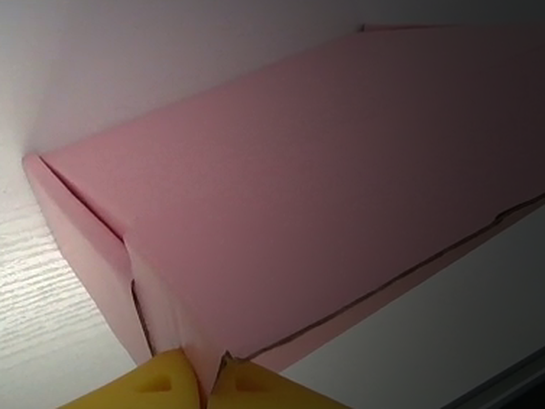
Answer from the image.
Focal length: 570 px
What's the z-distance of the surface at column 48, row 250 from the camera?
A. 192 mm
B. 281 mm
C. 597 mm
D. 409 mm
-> A
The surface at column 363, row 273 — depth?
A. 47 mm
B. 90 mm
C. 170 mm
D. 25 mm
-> B
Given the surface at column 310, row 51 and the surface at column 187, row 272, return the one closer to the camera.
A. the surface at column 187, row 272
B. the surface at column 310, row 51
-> A
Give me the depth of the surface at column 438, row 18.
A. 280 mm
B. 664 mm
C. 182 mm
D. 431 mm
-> A
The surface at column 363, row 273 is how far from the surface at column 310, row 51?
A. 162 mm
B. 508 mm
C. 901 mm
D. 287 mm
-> A
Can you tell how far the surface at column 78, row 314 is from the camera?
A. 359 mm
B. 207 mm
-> B
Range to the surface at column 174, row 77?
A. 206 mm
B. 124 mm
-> A
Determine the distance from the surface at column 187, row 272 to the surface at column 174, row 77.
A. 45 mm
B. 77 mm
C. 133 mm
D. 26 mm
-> C
